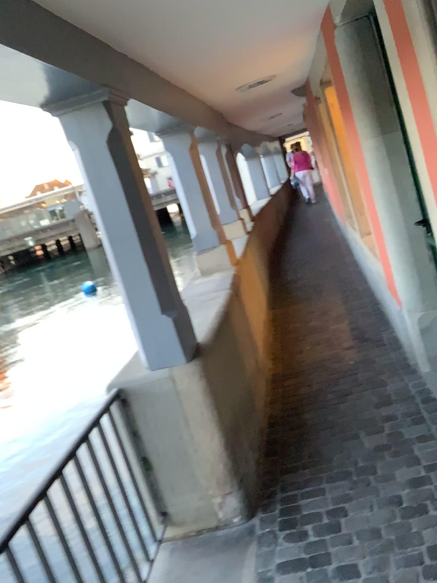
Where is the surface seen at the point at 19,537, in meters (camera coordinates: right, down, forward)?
(-0.53, 0.66, 1.62)

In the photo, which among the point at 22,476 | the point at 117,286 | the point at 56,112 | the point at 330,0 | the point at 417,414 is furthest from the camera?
the point at 417,414

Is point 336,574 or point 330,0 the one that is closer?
point 336,574

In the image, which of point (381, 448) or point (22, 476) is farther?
point (381, 448)

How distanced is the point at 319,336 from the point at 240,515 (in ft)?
7.12

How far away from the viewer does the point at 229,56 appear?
3.41 m

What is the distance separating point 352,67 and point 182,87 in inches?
52.9

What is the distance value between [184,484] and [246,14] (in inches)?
81.7

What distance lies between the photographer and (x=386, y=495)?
2436mm

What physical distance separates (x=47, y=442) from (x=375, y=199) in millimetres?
2292

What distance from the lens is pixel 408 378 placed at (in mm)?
3410

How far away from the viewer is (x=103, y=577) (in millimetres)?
1987

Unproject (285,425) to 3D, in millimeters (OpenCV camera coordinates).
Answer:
(374, 746, 3332)

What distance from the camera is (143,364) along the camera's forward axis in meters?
2.56

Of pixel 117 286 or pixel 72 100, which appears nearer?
pixel 72 100

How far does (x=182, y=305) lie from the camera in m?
2.63

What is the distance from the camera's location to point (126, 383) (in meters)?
2.56

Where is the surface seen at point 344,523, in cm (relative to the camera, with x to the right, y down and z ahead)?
(49, 91, 235)

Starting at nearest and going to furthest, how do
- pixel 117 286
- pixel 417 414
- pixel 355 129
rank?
pixel 117 286 < pixel 417 414 < pixel 355 129

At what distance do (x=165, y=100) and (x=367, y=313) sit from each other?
2.30 m

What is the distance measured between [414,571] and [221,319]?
1.57 meters

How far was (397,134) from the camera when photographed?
9.87 ft

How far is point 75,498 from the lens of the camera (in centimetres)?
195
